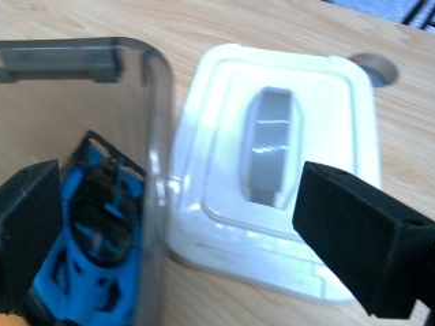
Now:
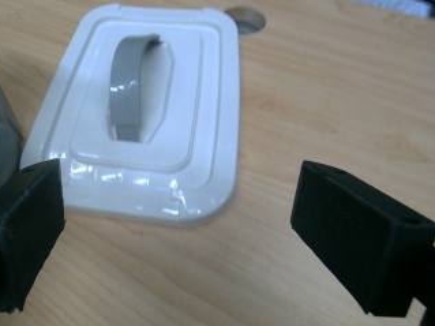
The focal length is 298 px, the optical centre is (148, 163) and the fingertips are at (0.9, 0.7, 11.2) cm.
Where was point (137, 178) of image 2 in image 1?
[273, 245]
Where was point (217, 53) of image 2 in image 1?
[349, 110]
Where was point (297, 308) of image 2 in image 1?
out of view
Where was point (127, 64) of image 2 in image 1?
[271, 122]
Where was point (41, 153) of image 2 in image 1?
[176, 205]
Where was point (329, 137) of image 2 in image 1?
out of view
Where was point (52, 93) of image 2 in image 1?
[181, 140]
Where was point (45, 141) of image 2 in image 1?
[179, 193]
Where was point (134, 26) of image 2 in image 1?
[257, 71]
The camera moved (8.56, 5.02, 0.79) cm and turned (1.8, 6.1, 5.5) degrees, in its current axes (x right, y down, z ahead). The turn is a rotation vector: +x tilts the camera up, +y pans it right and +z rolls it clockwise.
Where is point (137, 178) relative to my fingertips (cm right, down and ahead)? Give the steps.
Match in image 1: (273, 245)
Lens distortion: small
Without the rotation = (273, 245) rotated by (-1.8, -6.1, -5.5) degrees = (245, 241)
Parallax in x = 245 - 137 = 108 px
Pixels from centre = 245 - 148 = 97 px
Depth = (focal length * move right - pixels from centre * move ahead) / parallax = (298 * 8.56 - 97 * 0.79) / 108 = (2550.88 - 76.63) / 108 = 2474.25 / 108 = 22.9 cm
Right of the camera = (x - centre x) * depth / focal length = (137 - 148) * 22.9 / 298 = -0.8 cm
Down from the camera = (y - centre y) * depth / focal length = (178 - 163) * 22.9 / 298 = 1.2 cm
Offset = (right, down, depth) - fingertips = (-0.8, 1.2, 22.9) - (0.9, 0.7, 11.2) = (-1.7, 0.5, 11.7) cm
If I closed now, would that point be between the fingertips? no
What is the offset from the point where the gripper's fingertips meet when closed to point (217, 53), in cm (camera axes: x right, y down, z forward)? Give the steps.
Match in image 1: (349, 110)
Lens distortion: small
Without the rotation = (349, 110) rotated by (-1.8, -6.1, -5.5) degrees = (300, 106)
Parallax in x = 300 - 217 = 83 px
Pixels from centre = 300 - 148 = 152 px
Depth = (focal length * move right - pixels from centre * move ahead) / parallax = (298 * 8.56 - 152 * 0.79) / 83 = (2550.88 - 120.08) / 83 = 2430.8 / 83 = 29.3 cm
Right of the camera = (x - centre x) * depth / focal length = (217 - 148) * 29.3 / 298 = 6.8 cm
Down from the camera = (y - centre y) * depth / focal length = (53 - 163) * 29.3 / 298 = -10.8 cm
Offset = (right, down, depth) - fingertips = (6.8, -10.8, 29.3) - (0.9, 0.7, 11.2) = (5.9, -11.5, 18.1) cm
If I closed now, would that point be between the fingertips? no
